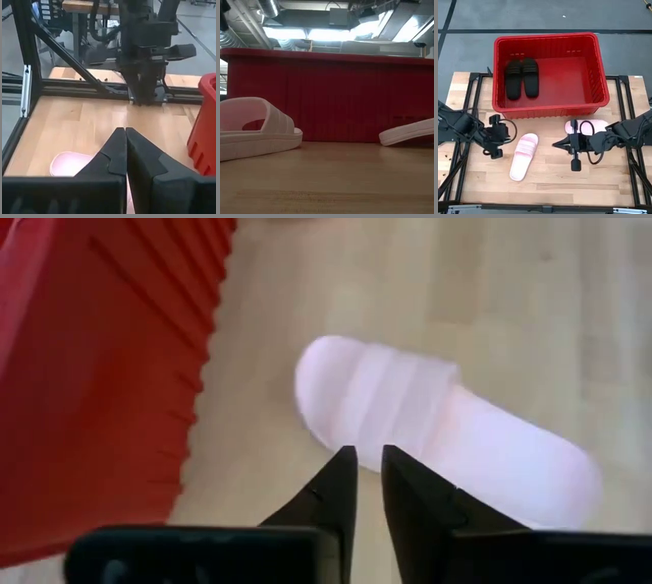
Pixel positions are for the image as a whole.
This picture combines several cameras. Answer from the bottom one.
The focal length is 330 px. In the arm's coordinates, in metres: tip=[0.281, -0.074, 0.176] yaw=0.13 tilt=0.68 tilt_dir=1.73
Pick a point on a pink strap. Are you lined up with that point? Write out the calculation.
Pink strap: at (382, 401)
Going straight down, the gripper lands at: (348, 495)
Error right in the picture ≈ 0.026 m
Error up in the picture ≈ 0.064 m
Picture right, in the arm's axes = (cos(yaw), sin(yaw)) = (cos(0.13), sin(0.13)) = (0.992, 0.130)
Picture up, in the arm's axes = (-sin(yaw), cos(yaw)) = (-0.130, 0.992)
Move = error right · picture right + error up · picture up = 0.026 · (0.992, 0.130) + 0.064 · (-0.130, 0.992) = (0.017, 0.067) m
New position = tip + move = (0.281, -0.074) + (0.017, 0.067) = (0.298, -0.007) m
Distance to move = √(0.017² + 0.067²) = 0.069 m
Lined up (within 0.02 m)? 0.069 ≥ 0.02, so no
